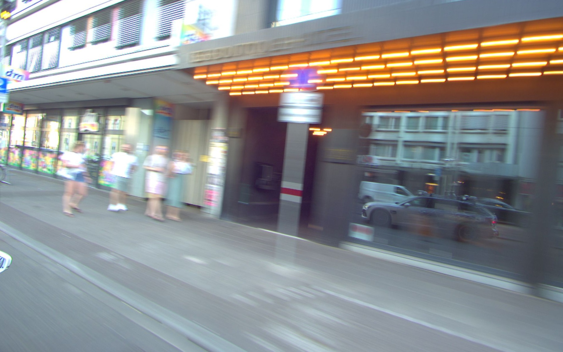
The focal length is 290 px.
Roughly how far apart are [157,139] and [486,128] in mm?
9475

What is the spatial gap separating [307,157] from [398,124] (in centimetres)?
558

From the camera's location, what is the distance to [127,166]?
26.3 feet

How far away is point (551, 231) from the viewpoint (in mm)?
4496

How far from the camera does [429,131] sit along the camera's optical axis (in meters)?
5.62

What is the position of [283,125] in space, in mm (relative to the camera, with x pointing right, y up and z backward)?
(35, 1837, -9563)

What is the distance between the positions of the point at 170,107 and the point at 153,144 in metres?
1.45

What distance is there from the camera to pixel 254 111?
8.06 metres

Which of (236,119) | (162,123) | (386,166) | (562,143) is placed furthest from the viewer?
(162,123)

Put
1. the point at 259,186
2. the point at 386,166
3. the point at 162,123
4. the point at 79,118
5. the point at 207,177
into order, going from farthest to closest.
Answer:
the point at 79,118 → the point at 162,123 → the point at 207,177 → the point at 259,186 → the point at 386,166

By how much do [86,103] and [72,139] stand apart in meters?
3.03

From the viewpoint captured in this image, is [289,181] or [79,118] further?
[79,118]

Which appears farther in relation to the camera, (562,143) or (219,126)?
(219,126)

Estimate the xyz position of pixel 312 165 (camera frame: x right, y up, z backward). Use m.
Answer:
(1.21, 0.75, -11.97)

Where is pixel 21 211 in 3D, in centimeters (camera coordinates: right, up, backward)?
(-620, -63, -687)

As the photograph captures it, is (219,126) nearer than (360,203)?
No

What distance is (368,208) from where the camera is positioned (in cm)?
647

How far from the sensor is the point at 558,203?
446 centimetres

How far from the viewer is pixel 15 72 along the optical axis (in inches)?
542

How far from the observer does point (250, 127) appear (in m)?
8.07

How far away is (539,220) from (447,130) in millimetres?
2008

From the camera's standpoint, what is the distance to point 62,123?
13.4m

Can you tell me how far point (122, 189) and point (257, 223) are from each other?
3.87 metres
